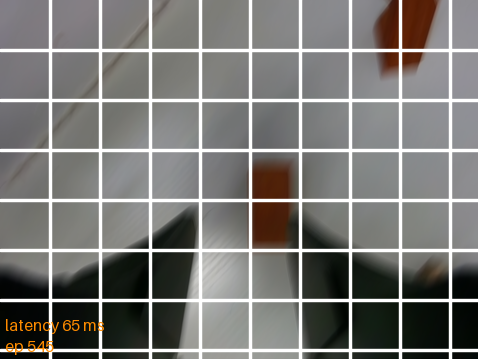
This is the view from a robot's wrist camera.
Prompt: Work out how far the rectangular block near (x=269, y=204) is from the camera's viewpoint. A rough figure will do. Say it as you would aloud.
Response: eight inches

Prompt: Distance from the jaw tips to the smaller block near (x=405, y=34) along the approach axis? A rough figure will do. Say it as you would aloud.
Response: six inches

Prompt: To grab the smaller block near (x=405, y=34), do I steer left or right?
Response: right

